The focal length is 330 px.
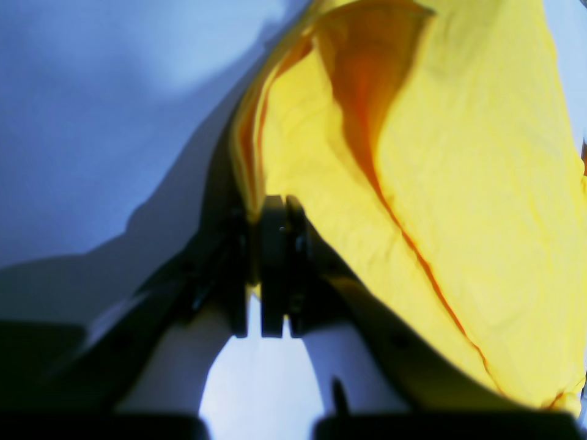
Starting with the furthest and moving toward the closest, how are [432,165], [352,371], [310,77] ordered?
[432,165], [310,77], [352,371]

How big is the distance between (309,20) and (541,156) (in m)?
0.321

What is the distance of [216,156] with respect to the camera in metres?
0.124

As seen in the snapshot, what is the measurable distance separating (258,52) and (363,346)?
122mm

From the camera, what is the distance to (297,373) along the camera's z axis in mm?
153

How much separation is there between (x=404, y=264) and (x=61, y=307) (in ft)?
0.526

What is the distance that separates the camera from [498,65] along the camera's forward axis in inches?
11.53

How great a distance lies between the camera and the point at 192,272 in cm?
7.9

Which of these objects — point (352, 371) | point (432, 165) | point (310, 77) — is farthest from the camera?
point (432, 165)

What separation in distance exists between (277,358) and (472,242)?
190 millimetres

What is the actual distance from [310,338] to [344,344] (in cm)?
2.3

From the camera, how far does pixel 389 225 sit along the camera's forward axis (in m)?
0.178

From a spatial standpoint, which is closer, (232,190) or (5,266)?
(5,266)

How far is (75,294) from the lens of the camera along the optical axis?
9.4 centimetres

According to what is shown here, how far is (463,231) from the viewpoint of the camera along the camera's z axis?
25.5cm

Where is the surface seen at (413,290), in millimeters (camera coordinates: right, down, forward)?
(67, 40, 194)

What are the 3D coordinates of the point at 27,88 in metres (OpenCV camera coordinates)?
(-0.073, -0.036, 0.085)

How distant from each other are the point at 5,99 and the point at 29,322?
0.202ft

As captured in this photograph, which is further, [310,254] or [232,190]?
[232,190]

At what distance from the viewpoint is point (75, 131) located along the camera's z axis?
92mm

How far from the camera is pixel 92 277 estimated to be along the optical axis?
97 mm

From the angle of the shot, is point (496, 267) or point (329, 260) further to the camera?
point (496, 267)

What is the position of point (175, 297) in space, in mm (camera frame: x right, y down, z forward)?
(-26, 17, 70)
